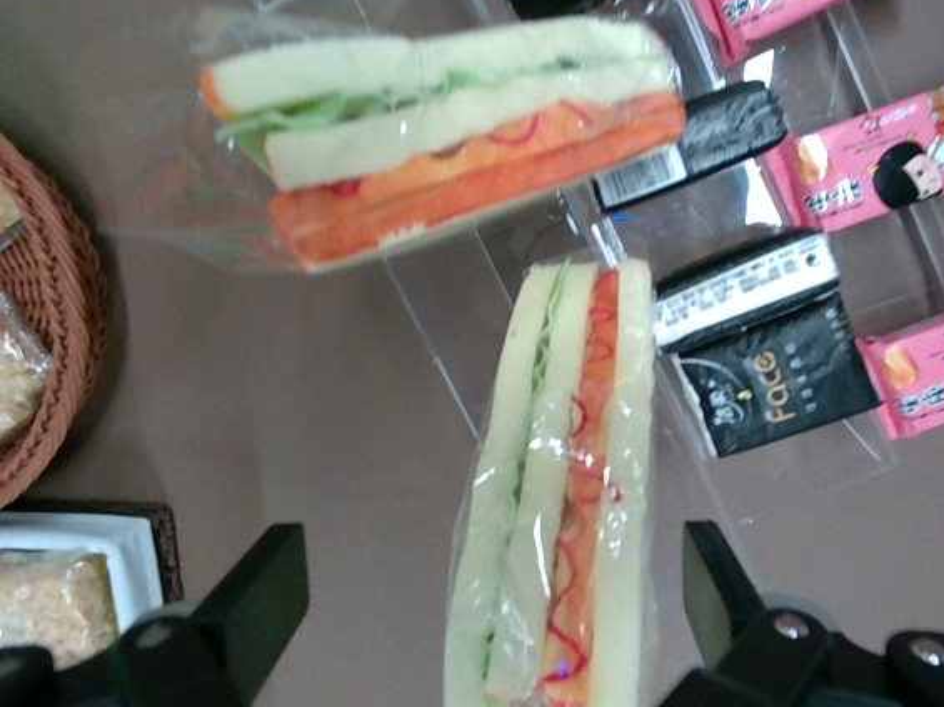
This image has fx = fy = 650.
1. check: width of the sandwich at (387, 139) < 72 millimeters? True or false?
True
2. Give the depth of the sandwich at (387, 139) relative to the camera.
159 millimeters
